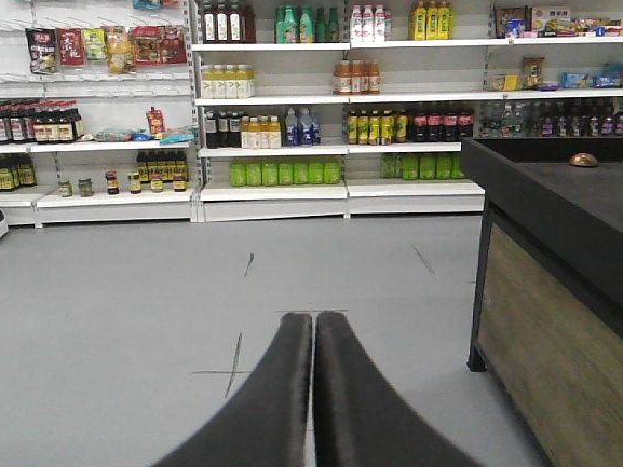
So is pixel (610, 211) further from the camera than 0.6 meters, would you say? yes
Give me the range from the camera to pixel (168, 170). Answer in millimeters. Pixel (168, 170) sits about 3380 millimeters away.
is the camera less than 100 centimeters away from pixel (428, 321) no
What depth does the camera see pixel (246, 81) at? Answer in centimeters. It's roughly 303.5 centimeters from the lens.
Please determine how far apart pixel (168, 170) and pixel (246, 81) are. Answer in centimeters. Roughly 79.2 centimeters.
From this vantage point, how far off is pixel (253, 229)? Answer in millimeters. I'd say 3077 millimeters.
